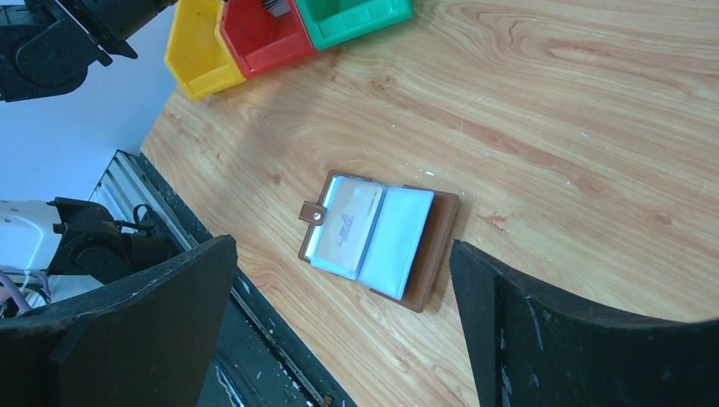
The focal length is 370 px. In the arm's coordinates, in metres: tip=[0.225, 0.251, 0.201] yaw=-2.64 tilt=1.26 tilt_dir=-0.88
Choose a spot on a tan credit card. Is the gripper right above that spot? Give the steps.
Tan credit card: pixel (355, 199)
Spot straight below the gripper: (464, 285)
Gap right in the image ≈ -0.098 m
Gap up in the image ≈ 0.089 m
Image right, in the arm's axes = (cos(yaw), sin(yaw)) = (cos(-2.64), sin(-2.64)) = (-0.877, -0.481)
Image up, in the arm's axes = (-sin(yaw), cos(yaw)) = (0.481, -0.877)
Move = gap right × image right + gap up × image up = -0.098 × (-0.877, -0.481) + 0.089 × (0.481, -0.877) = (0.129, -0.031) m
New position = tip + move = (0.225, 0.251) + (0.129, -0.031) = (0.354, 0.220) m
Distance to move = √(0.129² + (-0.031)²) = 0.133 m
Lined up (within 0.02 m)? 0.133 ≥ 0.02, so no
